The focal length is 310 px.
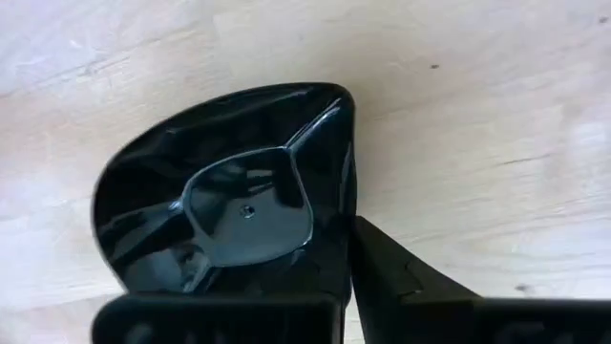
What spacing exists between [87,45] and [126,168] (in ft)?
0.15

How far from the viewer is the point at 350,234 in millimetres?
91

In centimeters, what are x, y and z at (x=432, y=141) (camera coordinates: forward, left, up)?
(10.9, -4.4, 1.2)

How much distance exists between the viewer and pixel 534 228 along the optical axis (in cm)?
11.6

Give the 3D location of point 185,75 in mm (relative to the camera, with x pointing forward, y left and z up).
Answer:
(111, 44, 36)

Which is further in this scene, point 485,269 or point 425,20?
point 485,269

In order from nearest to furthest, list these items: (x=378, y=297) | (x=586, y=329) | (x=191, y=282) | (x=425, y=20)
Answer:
1. (x=586, y=329)
2. (x=378, y=297)
3. (x=425, y=20)
4. (x=191, y=282)

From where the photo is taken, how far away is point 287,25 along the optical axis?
102mm

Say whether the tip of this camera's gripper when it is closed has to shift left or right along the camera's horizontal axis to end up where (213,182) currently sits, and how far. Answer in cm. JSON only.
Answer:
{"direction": "left", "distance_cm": 4.3}

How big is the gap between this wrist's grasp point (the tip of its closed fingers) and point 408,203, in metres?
0.03

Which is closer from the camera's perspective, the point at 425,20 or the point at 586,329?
the point at 586,329

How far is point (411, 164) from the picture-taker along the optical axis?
11.3 cm

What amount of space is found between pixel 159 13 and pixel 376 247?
10.3 centimetres

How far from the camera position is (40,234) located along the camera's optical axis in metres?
0.14

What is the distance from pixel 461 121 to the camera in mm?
106

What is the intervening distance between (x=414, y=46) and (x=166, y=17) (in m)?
0.08

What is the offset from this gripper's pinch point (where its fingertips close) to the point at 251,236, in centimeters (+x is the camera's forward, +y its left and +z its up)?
(0.3, 3.1, -0.3)

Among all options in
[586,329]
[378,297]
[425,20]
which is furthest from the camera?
[425,20]

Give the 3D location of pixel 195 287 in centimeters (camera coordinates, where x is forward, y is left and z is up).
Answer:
(11.8, 4.3, -4.3)

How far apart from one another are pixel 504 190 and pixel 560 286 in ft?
0.16

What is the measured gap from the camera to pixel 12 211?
139mm

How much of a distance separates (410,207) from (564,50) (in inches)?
2.74

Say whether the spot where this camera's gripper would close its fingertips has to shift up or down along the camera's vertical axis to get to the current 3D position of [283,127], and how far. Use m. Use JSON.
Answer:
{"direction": "up", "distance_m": 0.035}

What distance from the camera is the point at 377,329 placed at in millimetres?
64

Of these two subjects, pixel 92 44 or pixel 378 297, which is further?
pixel 92 44

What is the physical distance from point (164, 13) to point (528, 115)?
128 mm

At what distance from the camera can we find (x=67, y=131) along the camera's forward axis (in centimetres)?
12.3
